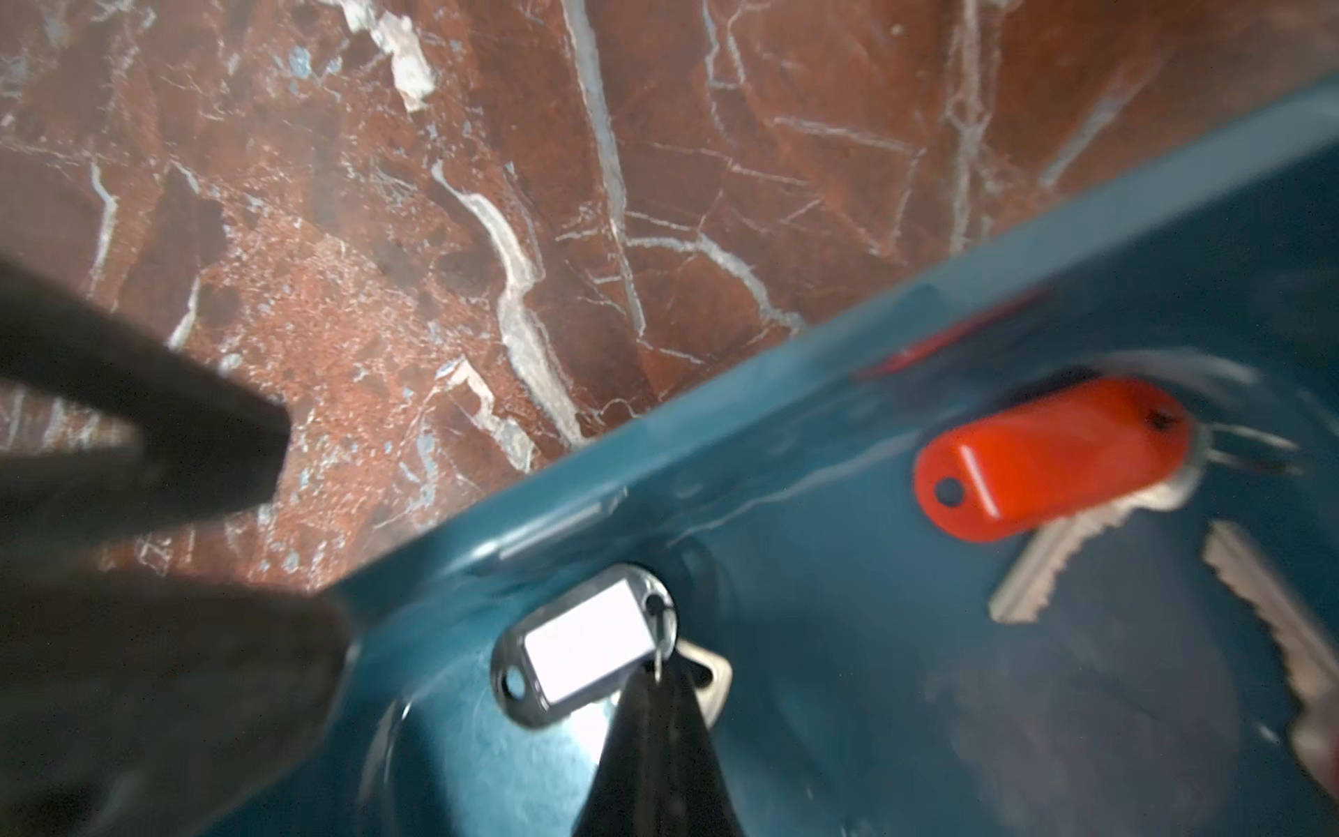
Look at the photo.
Query: Please, the length of the white label?
1: 26 mm 2: 13 mm 3: 51 mm
Result: 1
Query: How far from the camera would you say the white label is?
1: 98 mm 2: 49 mm
Result: 1
